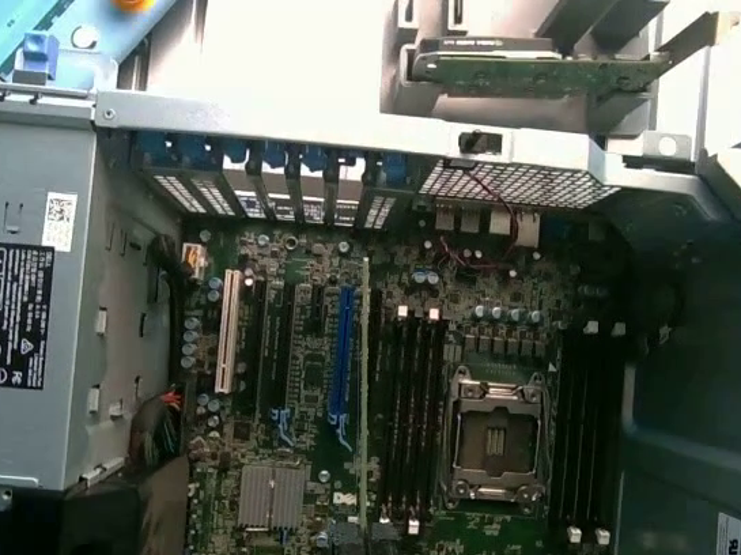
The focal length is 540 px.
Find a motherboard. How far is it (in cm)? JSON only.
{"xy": [412, 384], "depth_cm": 38.5}
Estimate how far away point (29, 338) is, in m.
0.24
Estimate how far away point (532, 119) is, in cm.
41.0
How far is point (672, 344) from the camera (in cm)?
34.3
